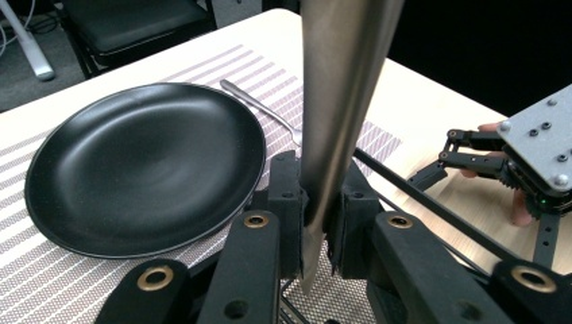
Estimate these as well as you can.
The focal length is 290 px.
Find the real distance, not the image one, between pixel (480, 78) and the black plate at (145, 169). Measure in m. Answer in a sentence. They're about 0.690 m apart.
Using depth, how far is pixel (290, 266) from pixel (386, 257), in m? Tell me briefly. Somewhere around 0.027 m.
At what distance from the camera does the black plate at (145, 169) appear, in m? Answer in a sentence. It's roughly 0.283 m from the lens.
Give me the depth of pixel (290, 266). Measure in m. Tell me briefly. Roughly 0.081 m.
